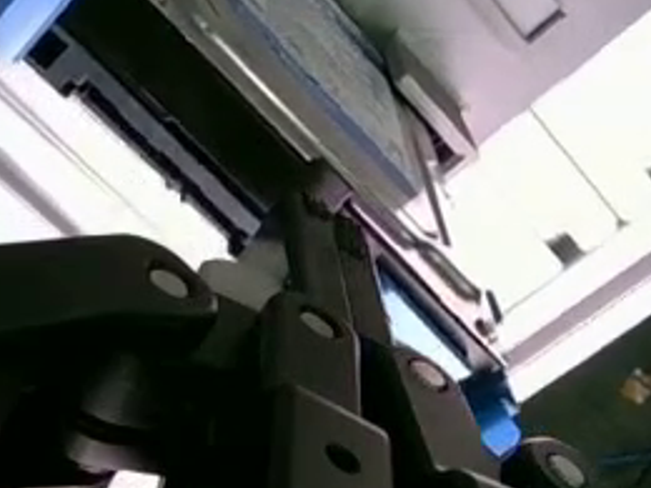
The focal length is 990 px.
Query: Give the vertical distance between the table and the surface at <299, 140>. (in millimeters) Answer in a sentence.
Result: Its height is 153 mm.
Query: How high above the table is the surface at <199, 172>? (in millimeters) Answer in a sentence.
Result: Its height is 154 mm.
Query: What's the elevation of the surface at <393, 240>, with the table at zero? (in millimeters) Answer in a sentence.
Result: It's 152 mm up.
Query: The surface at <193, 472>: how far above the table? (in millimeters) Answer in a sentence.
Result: Its height is 223 mm.
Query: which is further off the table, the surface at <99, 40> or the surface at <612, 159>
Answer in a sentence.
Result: It's the surface at <99, 40>.
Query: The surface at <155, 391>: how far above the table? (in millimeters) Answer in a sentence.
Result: It's 217 mm up.
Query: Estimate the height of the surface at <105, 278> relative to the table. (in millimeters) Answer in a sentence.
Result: It's 212 mm up.
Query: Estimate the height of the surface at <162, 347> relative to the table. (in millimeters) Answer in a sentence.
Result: Its height is 215 mm.
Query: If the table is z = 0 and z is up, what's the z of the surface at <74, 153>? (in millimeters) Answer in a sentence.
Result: It's 0 mm up.
